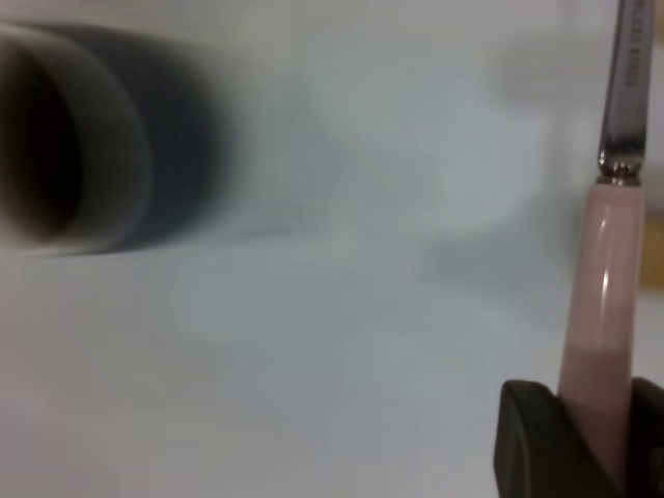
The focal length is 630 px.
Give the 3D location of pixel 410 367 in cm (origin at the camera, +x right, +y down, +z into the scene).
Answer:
(4.2, 5.7, 31.6)

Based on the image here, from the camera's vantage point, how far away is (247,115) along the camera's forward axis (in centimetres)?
30.4

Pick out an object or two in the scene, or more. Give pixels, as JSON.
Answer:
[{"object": "pink spoon", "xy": [602, 301]}]

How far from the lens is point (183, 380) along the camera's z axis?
35.4 centimetres

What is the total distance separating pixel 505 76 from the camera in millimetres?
273

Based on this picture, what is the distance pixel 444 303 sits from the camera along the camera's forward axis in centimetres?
30.3

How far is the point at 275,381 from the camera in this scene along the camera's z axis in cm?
33.8

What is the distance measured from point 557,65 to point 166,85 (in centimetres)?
18.1

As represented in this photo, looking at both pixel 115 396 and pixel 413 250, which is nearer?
pixel 413 250

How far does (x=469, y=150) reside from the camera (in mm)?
283

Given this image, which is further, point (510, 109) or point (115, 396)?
point (115, 396)

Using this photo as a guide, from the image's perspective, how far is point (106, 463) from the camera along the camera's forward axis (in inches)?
15.07

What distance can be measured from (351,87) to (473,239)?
0.294ft

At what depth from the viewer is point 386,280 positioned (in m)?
0.308

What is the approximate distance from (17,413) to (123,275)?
0.415 ft

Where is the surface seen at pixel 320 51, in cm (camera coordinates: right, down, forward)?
(-0.3, -9.3, 28.8)

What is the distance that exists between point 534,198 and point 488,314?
5.8 cm
